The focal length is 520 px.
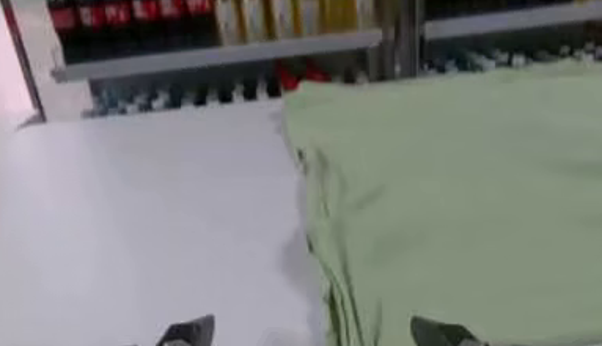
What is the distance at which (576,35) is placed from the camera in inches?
65.16

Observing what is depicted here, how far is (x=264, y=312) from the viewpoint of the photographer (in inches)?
11.11

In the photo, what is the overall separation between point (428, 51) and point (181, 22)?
752 mm

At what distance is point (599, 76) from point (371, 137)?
302 millimetres

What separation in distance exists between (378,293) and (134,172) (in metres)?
0.28

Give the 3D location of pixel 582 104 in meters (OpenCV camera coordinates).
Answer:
(0.277, -0.067, 0.524)

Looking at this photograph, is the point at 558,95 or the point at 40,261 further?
the point at 558,95

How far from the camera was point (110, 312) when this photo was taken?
291 millimetres

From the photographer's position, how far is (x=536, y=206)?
1.180 feet

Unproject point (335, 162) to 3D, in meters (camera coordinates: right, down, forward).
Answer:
(0.029, -0.008, 0.439)

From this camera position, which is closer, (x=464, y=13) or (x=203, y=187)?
(x=203, y=187)

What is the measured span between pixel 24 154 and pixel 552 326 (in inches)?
20.06

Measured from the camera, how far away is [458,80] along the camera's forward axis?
61.0 centimetres

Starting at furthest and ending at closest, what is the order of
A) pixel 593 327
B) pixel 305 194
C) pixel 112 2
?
pixel 112 2 → pixel 305 194 → pixel 593 327

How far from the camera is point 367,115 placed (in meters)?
0.54

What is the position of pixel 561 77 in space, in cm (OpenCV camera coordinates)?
(29.7, -10.7, 60.7)

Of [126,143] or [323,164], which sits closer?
[323,164]

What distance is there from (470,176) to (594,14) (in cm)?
128.3

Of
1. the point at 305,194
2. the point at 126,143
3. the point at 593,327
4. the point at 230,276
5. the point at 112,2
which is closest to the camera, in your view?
the point at 593,327

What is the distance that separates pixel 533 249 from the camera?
317 mm

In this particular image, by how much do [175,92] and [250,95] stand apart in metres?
0.25

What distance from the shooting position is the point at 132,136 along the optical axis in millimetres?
563

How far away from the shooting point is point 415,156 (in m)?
0.45
